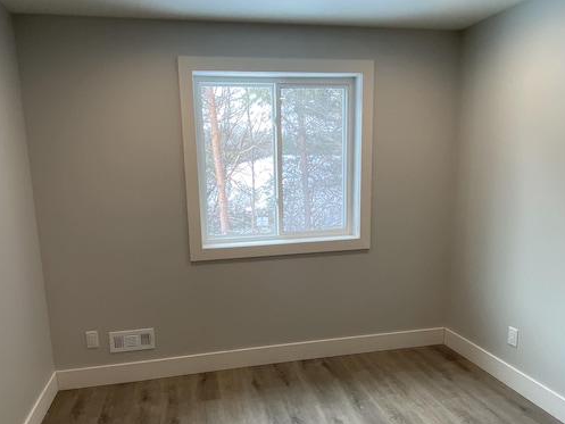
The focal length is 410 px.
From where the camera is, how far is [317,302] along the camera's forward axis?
2928 millimetres

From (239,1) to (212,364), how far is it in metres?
2.24

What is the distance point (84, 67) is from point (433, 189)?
2.42m

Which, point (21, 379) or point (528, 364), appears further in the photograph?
point (528, 364)

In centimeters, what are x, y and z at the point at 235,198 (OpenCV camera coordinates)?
(-32, -9, 281)

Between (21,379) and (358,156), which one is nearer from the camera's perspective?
(21,379)

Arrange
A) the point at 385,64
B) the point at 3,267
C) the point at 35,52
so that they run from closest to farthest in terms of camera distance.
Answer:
the point at 3,267, the point at 35,52, the point at 385,64

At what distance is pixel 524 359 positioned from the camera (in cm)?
248

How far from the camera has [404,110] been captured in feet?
9.53

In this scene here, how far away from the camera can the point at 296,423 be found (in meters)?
2.21

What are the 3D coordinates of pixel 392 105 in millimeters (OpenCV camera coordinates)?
(752, -727, 2883)

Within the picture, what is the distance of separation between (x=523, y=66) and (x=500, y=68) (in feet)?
0.58

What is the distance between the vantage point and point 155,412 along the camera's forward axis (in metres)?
2.30

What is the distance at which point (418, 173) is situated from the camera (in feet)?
9.76

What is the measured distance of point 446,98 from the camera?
2.96 meters

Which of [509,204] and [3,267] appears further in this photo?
[509,204]

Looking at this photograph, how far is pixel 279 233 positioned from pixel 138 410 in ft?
4.68

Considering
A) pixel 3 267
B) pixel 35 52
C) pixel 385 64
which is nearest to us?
pixel 3 267

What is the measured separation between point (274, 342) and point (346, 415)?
2.50ft

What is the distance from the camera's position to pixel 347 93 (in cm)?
290

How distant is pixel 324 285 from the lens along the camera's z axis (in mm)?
2927

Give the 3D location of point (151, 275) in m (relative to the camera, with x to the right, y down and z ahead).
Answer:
(-0.84, 0.41, 2.61)

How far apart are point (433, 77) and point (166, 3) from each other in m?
1.81
